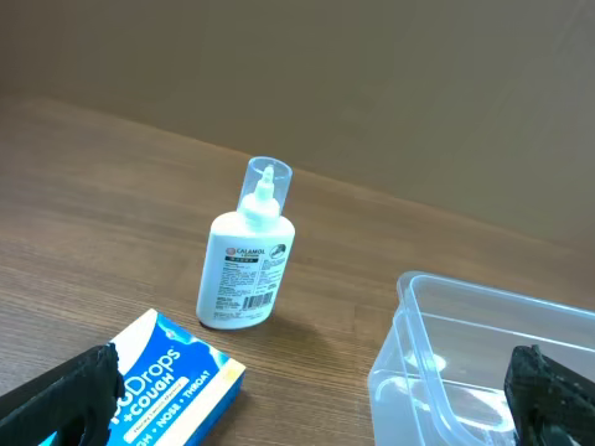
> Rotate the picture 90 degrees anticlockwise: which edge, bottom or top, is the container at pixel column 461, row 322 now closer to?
top
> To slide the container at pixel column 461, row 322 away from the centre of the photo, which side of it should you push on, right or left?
left
